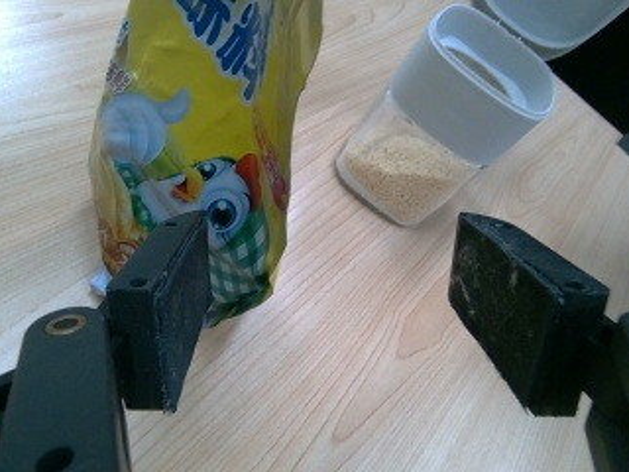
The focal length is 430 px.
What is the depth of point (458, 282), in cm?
10.4
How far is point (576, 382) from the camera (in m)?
0.07
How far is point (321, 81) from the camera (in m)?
0.33
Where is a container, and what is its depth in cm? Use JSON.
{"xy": [466, 97], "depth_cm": 20.2}
